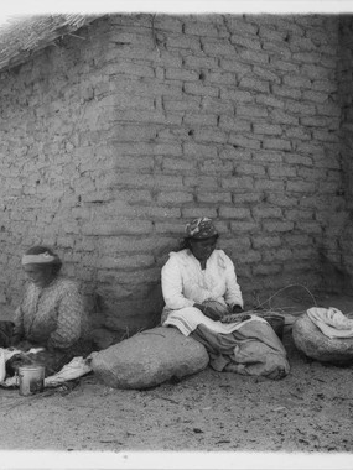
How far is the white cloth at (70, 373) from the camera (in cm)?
409.8
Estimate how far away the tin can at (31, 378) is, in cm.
386.8
